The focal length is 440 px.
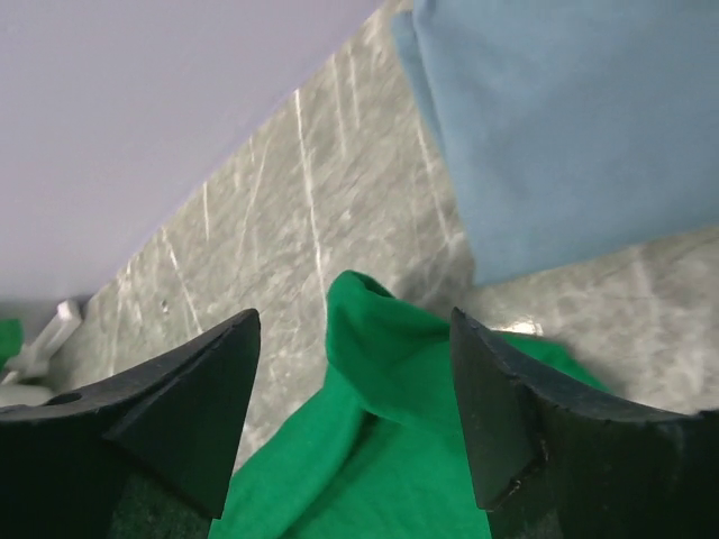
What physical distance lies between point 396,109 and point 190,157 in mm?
218

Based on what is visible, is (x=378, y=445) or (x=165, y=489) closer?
(x=165, y=489)

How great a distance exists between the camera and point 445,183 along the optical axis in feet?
0.993

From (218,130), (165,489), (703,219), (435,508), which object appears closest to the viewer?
(165,489)

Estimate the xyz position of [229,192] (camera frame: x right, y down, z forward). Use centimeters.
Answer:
(-13.9, -7.5, 44.1)

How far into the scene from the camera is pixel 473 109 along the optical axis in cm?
25.0

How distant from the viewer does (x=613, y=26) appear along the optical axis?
0.219 m

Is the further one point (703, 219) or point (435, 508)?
point (435, 508)

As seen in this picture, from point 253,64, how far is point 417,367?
269mm

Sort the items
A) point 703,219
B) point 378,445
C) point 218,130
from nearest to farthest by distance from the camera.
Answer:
1. point 703,219
2. point 378,445
3. point 218,130

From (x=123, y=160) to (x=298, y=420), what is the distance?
0.283 meters

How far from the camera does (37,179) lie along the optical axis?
1.268 feet

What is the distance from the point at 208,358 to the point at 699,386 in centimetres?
23.5

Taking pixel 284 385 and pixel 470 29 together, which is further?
pixel 284 385

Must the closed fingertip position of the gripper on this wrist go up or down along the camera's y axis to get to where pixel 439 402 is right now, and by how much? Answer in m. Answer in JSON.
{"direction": "down", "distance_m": 0.060}

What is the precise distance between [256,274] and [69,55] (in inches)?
8.44

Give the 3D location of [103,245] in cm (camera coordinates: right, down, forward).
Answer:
(-31.2, -2.6, 51.7)

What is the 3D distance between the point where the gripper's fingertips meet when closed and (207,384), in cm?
5.8

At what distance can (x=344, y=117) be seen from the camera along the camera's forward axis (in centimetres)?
35.7

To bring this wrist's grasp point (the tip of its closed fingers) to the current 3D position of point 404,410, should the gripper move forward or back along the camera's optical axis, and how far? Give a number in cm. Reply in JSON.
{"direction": "forward", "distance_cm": 9.6}

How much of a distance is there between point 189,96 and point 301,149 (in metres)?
0.100

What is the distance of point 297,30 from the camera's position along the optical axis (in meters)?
0.338

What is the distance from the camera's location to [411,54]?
0.975 ft

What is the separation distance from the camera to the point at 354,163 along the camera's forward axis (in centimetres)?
34.9

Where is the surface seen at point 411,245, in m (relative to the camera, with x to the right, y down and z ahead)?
(0.031, -0.016, 0.316)

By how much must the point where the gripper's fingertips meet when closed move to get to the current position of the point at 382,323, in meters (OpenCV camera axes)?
(0.013, 0.014, 0.103)

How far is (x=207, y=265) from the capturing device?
45.9cm
